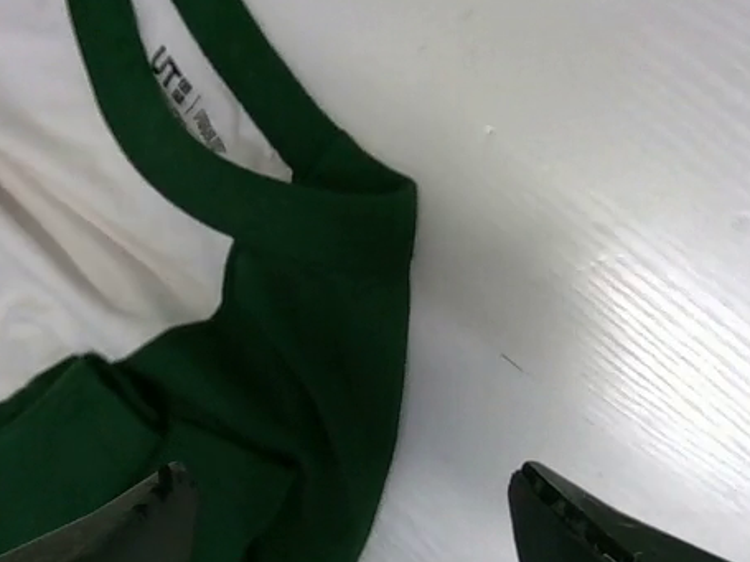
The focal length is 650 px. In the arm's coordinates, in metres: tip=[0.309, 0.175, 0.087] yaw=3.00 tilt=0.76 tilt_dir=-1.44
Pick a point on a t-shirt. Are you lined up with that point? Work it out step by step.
T-shirt: pixel (272, 396)
Where the gripper would land if it went straight down: (419, 406)
Offset right in the image ≈ -0.052 m
Offset up in the image ≈ 0.006 m
Image right, in the arm's axes = (cos(yaw), sin(yaw)) = (cos(3.00), sin(3.00)) = (-0.990, 0.141)
Image up, in the arm's axes = (-sin(yaw), cos(yaw)) = (-0.141, -0.990)
Move = offset right × image right + offset up × image up = -0.052 × (-0.990, 0.141) + 0.006 × (-0.141, -0.990) = (0.051, -0.013) m
Target = tip + move = (0.309, 0.175) + (0.051, -0.013) = (0.360, 0.162) m
Length of the move = √(0.051² + (-0.013)²) = 0.053 m
Lined up (within 0.02 m)? 0.053 ≥ 0.02, so no
